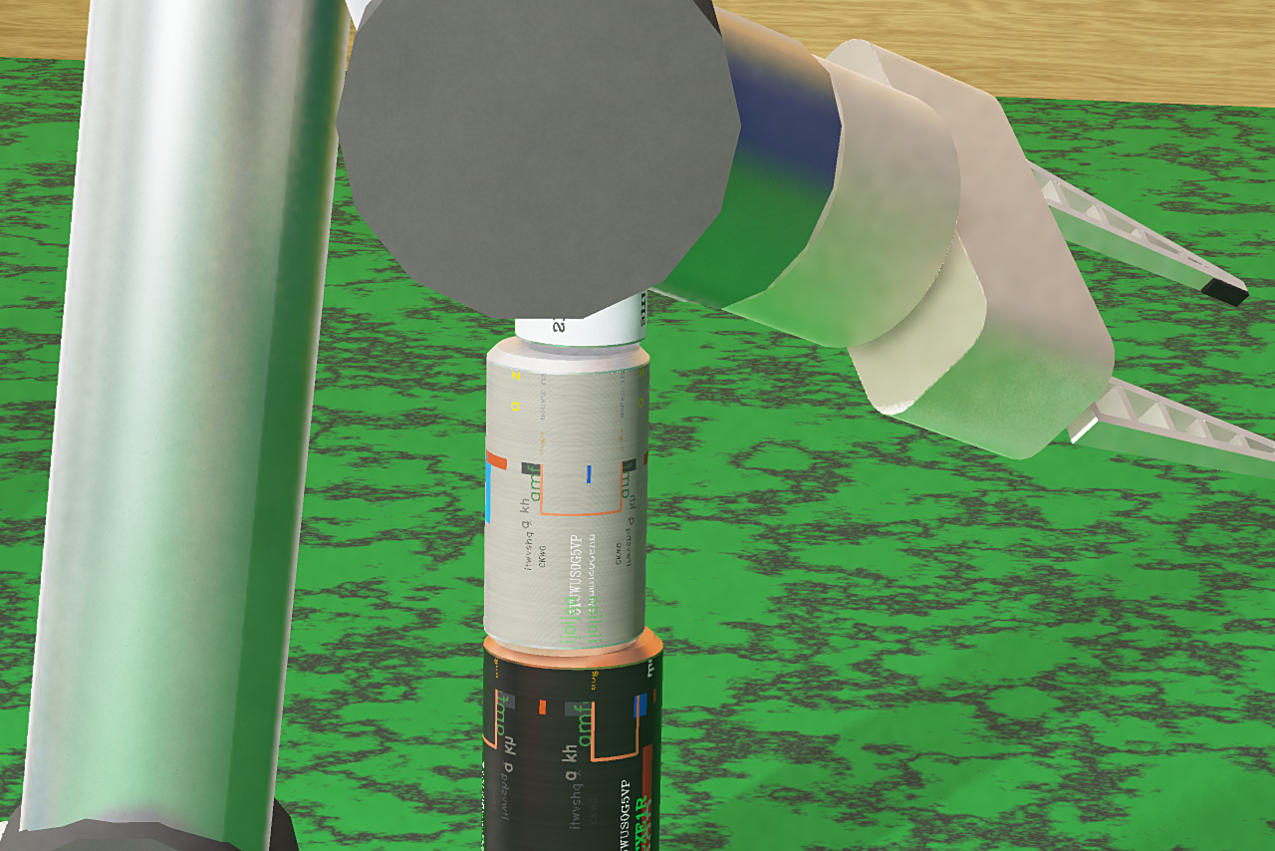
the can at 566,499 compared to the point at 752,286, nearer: point at 752,286
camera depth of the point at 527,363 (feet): 5.7
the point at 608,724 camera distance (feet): 5.8
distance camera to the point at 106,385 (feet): 4.1
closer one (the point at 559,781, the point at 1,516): point at 559,781
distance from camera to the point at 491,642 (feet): 5.8
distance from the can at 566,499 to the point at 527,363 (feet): 0.2
